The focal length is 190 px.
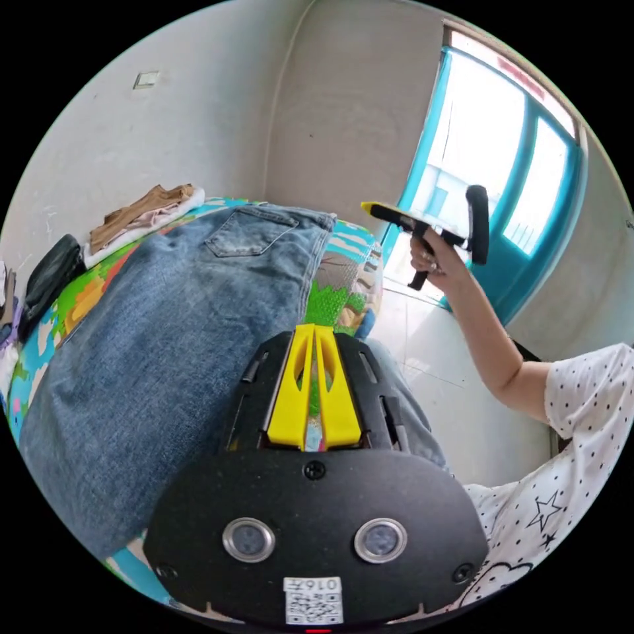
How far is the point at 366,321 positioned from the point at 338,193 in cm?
143.4

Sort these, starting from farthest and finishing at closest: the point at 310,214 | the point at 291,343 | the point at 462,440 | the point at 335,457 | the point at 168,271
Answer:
the point at 462,440 > the point at 310,214 > the point at 168,271 > the point at 291,343 > the point at 335,457

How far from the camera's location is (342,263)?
1.353 ft

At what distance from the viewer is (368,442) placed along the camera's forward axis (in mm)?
58

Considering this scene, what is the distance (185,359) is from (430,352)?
1.652m

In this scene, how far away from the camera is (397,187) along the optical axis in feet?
3.723

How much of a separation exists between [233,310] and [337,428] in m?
0.220

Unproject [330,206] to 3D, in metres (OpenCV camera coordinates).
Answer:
(0.104, -1.005, 1.408)

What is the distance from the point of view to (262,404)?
0.071 metres

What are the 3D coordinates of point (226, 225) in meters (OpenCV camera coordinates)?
(-0.223, -0.238, 0.381)

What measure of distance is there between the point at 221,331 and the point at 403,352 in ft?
4.548

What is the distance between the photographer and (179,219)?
1.612 feet

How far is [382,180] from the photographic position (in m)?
1.136

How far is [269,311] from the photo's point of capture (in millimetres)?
250

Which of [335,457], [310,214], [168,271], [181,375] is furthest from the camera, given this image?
[310,214]

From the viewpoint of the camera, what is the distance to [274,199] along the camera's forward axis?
1484mm

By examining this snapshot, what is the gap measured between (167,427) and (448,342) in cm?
195.2

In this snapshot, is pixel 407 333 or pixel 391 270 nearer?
pixel 407 333

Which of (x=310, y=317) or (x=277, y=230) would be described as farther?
(x=277, y=230)

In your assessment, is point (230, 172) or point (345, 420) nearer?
point (345, 420)

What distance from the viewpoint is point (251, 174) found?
1195 mm

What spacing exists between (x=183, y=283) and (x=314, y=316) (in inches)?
8.68

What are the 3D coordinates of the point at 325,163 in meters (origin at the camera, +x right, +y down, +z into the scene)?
(0.055, -1.282, 1.161)
